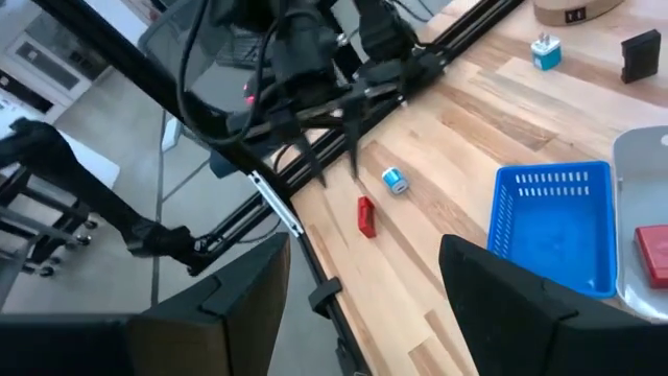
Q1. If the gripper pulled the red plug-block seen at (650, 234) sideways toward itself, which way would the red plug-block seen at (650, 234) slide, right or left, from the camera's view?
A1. left

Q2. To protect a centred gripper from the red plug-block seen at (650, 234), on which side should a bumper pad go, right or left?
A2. right

